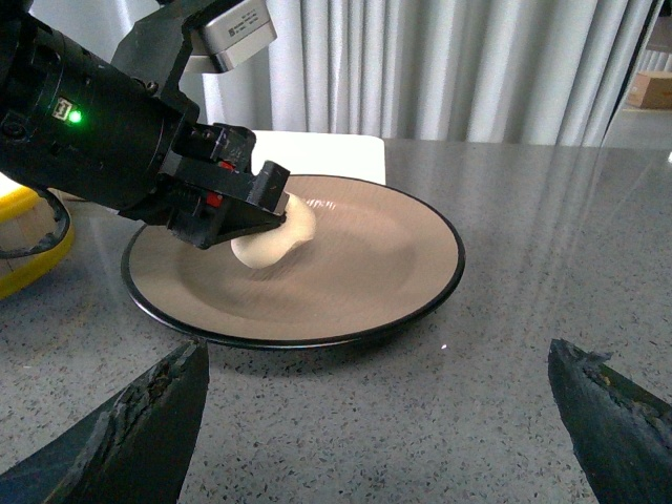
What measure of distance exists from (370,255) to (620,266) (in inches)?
8.79

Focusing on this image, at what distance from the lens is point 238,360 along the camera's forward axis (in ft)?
0.828

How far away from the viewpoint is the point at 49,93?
0.528 feet

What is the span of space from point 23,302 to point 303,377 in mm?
219

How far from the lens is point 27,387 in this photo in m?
0.232

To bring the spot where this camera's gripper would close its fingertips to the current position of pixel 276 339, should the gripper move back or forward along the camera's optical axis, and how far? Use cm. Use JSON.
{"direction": "forward", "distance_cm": 9.9}

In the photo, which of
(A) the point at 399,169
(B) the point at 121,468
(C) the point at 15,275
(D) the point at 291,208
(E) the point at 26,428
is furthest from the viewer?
(A) the point at 399,169

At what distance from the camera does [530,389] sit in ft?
0.782

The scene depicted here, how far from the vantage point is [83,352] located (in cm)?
25.7

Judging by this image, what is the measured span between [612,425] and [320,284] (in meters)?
0.247

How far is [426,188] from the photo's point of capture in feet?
1.686

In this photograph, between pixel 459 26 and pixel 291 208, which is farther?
pixel 459 26

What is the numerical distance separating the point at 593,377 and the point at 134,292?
0.214 metres

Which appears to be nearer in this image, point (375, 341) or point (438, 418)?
point (438, 418)

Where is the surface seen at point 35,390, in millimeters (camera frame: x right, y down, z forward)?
(-169, 74, 232)

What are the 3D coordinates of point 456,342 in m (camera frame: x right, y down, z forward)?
(0.078, 0.056, 0.271)

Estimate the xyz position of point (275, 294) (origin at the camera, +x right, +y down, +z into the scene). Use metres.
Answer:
(-0.044, 0.027, 0.304)

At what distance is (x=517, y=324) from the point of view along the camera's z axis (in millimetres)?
288

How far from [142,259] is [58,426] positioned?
0.330 ft

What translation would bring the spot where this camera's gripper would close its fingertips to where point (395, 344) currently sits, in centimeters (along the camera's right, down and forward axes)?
(3.0, 3.3, 16.6)

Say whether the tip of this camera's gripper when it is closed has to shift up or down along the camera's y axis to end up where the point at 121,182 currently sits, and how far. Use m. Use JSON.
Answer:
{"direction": "up", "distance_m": 0.058}

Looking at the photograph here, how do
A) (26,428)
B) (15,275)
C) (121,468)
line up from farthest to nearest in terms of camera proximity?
(15,275)
(26,428)
(121,468)

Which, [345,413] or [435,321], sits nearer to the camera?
[345,413]

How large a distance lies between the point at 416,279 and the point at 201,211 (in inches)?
5.26

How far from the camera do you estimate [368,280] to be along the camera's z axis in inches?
12.25

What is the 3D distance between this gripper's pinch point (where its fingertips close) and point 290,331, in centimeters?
11.5

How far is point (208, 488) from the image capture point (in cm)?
18.5
